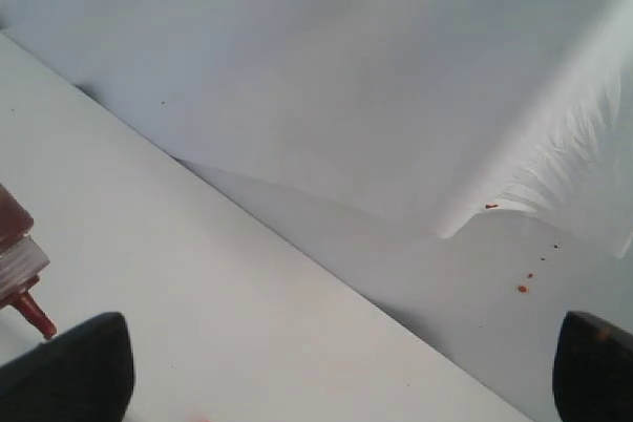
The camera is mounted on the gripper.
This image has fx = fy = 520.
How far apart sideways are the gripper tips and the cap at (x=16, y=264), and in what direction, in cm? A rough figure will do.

Probably 17cm left.

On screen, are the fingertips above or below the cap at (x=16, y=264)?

The fingertips appear below the cap at (x=16, y=264) in the photo.

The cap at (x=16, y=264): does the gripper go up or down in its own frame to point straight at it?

Go down.

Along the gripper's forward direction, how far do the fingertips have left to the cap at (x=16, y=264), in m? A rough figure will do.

About 0.16m along the axis.

